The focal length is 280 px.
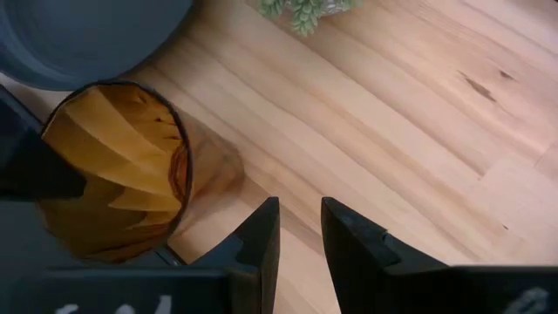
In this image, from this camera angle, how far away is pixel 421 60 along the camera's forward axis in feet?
0.754

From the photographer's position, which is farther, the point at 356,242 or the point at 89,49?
the point at 89,49

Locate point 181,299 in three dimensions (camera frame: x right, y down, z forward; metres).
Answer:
(-0.012, 0.018, 0.035)

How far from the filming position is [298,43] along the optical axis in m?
0.246

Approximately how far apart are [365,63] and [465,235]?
158 mm

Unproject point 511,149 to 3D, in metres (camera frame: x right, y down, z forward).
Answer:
(0.181, -0.007, 0.215)

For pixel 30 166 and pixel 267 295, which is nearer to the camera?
pixel 267 295

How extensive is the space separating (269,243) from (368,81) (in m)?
0.199

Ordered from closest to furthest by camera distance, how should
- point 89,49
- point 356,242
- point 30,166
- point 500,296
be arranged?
1. point 500,296
2. point 356,242
3. point 30,166
4. point 89,49

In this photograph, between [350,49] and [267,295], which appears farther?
[350,49]

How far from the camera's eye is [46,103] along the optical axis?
0.918 feet

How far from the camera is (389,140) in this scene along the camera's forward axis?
0.753 ft

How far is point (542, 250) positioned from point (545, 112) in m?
0.104

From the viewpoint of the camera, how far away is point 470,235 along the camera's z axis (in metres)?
0.215

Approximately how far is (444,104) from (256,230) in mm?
214

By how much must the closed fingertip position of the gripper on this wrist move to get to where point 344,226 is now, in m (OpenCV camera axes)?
(0.008, 0.000, -0.032)

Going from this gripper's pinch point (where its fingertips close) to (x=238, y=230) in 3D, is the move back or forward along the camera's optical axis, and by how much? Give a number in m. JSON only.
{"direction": "back", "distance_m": 0.032}

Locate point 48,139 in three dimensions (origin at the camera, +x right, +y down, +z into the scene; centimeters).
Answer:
(-11.5, -1.0, 14.1)

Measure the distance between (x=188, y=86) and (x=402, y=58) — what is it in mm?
187

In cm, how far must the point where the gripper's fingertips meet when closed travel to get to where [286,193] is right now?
13.1

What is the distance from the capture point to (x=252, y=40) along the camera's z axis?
0.828 ft

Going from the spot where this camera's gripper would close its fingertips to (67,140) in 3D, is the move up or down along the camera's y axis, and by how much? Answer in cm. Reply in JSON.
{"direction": "up", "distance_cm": 2.8}

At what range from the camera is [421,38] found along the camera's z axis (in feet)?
0.758

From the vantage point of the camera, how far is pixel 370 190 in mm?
229

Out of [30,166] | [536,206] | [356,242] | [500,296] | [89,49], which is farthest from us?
[89,49]

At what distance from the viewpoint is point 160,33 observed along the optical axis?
0.251 metres

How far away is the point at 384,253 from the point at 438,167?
0.626 ft
